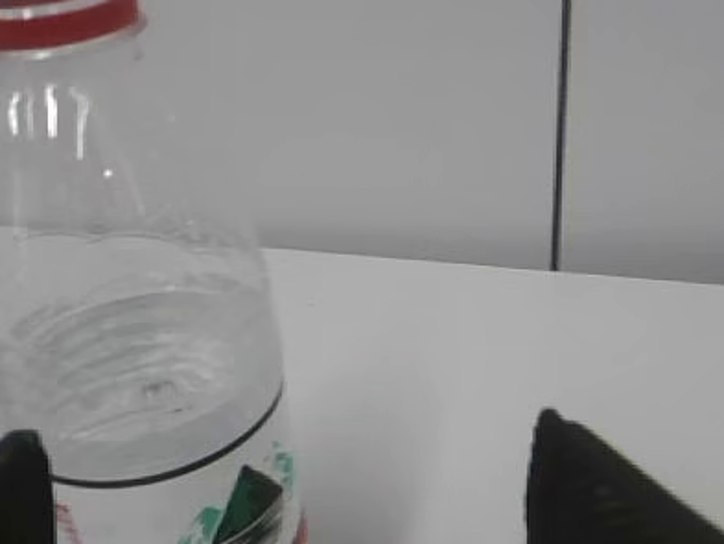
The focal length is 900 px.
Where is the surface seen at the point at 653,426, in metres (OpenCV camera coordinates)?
(0.113, 0.060, 0.362)

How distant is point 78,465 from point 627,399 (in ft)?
0.862

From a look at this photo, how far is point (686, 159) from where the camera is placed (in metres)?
0.444

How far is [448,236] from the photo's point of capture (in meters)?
0.493

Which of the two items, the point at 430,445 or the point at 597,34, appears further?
the point at 597,34

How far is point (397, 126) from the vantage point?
1.529 feet

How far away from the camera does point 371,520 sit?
1.061 ft

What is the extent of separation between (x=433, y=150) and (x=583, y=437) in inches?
14.32

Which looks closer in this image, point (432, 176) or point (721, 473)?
point (721, 473)

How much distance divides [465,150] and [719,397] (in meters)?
0.169

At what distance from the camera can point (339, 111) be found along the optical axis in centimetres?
46.9

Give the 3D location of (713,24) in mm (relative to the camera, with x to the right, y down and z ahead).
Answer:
(152, -107, 410)

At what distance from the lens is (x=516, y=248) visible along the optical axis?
0.487 metres

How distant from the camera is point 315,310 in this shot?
0.450 m

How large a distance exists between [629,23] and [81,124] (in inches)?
12.61

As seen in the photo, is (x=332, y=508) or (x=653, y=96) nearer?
(x=332, y=508)

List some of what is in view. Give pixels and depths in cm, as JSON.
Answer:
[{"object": "bottle", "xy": [163, 491], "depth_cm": 17.5}]

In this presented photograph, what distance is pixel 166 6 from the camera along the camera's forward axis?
46.0cm
